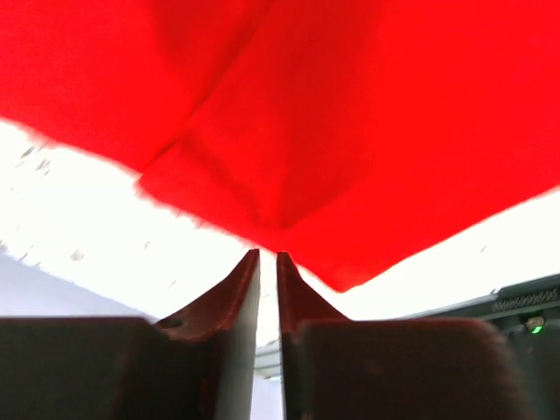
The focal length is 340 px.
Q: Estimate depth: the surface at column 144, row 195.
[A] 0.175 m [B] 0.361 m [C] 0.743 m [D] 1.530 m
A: A
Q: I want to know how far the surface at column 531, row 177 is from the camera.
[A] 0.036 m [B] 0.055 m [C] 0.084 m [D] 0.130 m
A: D
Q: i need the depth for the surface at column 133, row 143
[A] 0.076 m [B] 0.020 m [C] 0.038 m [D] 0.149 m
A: D
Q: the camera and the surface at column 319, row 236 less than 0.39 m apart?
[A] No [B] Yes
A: B
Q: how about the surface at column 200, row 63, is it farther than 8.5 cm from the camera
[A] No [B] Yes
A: B
